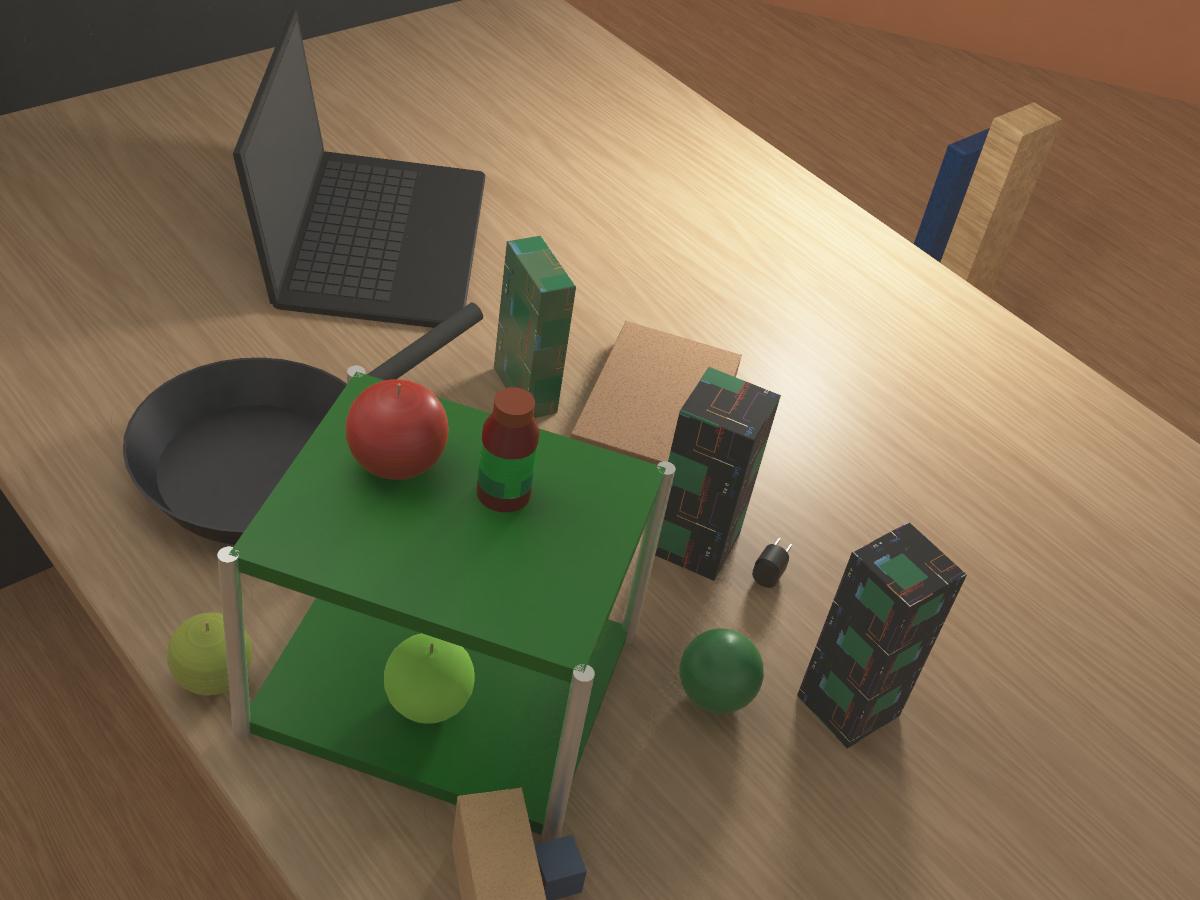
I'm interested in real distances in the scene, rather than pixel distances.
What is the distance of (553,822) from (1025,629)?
0.531 m

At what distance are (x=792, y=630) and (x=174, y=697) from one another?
558 mm

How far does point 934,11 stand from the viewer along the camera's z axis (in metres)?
4.006

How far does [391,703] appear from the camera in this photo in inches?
45.43

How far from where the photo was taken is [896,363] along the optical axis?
1.630 metres

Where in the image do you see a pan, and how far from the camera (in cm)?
(242, 431), 140.6 cm

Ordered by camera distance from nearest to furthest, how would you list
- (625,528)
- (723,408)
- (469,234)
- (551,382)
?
(625,528) → (723,408) → (551,382) → (469,234)

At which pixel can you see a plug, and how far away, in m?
(771,565), 1.328 m

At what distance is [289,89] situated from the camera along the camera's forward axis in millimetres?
1602

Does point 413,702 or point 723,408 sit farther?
point 723,408

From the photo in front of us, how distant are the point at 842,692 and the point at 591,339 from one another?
21.74 inches

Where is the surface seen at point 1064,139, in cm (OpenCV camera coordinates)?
(124.5, -83.2, 375.8)

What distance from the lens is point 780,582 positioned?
4.463ft

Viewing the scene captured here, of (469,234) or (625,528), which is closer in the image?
(625,528)

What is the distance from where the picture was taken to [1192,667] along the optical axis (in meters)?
1.351

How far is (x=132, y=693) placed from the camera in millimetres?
2141

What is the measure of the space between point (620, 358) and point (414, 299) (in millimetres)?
247

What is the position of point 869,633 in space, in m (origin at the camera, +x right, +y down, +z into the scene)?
(0.220, 0.150, 1.147)

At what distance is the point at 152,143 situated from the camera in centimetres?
175.1
